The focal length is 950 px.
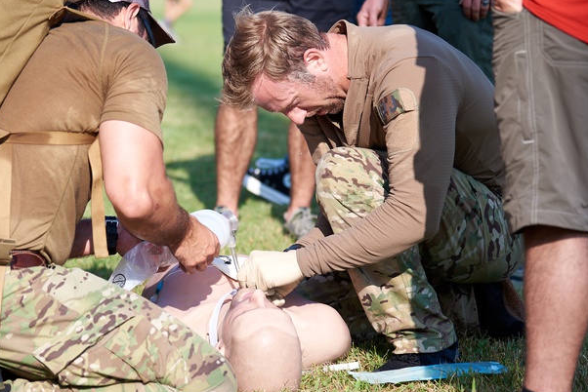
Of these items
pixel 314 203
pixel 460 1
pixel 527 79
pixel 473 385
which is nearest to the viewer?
pixel 527 79

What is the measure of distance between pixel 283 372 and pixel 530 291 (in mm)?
926

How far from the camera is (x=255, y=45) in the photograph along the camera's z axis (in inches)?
128

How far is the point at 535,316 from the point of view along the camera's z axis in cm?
246

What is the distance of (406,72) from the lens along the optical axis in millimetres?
3146

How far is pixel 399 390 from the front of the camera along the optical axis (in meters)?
3.11

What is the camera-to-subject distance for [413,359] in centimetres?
329

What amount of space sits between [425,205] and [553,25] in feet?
2.81

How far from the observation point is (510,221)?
2.46 m

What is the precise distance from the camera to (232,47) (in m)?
3.32

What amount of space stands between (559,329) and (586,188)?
0.36 meters

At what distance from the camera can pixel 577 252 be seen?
7.98 ft

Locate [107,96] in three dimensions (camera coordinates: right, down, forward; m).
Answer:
(-0.55, -0.29, 2.76)

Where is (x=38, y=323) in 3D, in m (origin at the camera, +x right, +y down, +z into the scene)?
(-0.74, 0.37, 2.72)

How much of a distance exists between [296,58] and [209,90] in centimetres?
793

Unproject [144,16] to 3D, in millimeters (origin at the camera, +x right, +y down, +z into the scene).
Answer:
(-518, -624, 3242)

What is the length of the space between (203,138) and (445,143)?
5.13 meters

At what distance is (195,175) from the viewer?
6.71 m

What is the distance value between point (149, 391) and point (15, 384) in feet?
1.37

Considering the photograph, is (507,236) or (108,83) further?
(507,236)

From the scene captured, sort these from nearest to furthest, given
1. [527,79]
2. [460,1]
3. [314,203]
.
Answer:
1. [527,79]
2. [460,1]
3. [314,203]

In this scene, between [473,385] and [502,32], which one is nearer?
[502,32]
